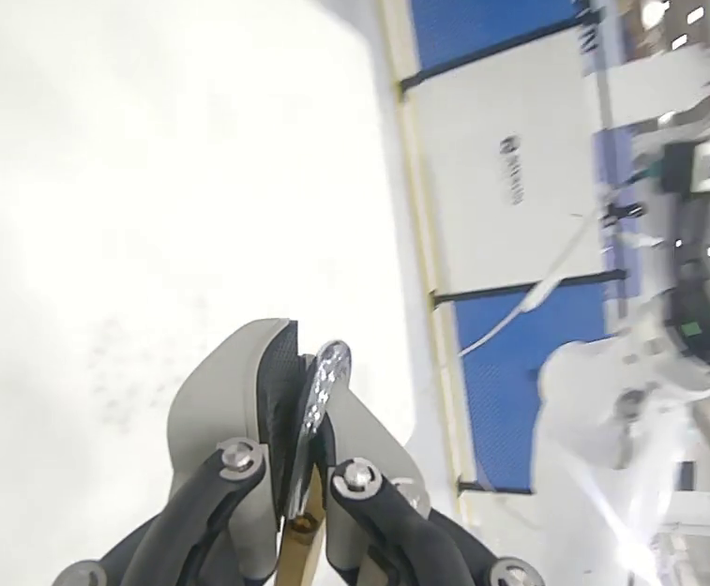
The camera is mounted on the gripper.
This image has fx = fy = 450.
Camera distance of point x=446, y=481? approximately 141.2 in
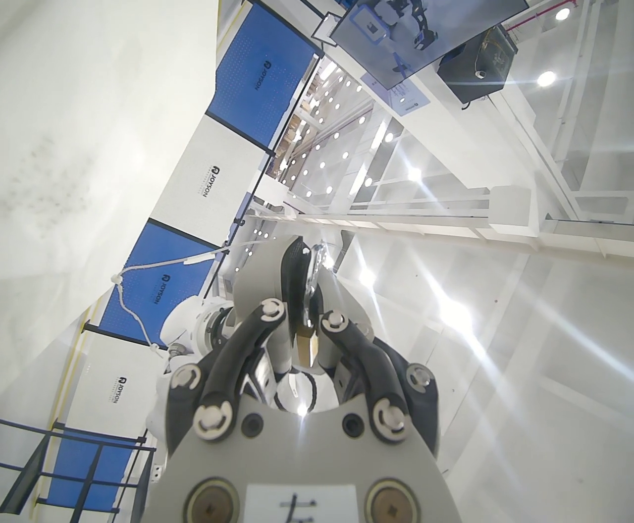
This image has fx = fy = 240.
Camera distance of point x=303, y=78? approximately 121.2 in
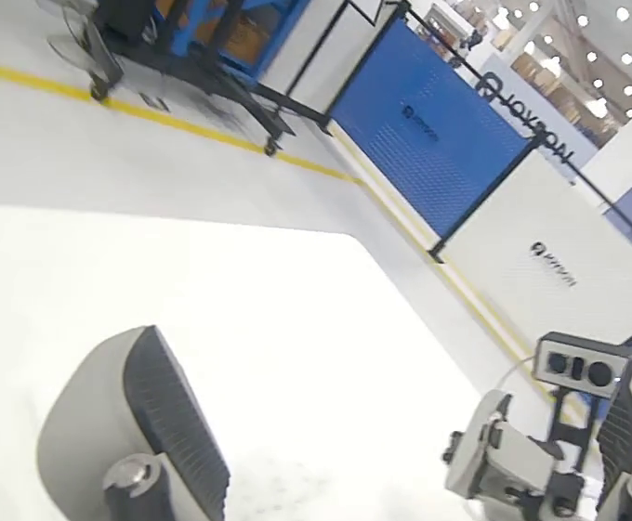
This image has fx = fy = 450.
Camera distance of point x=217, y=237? approximately 22.8 in
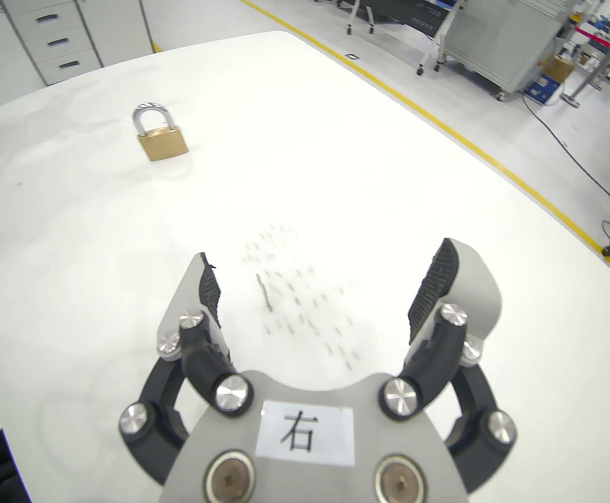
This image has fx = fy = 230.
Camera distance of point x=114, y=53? approximately 51.5 in
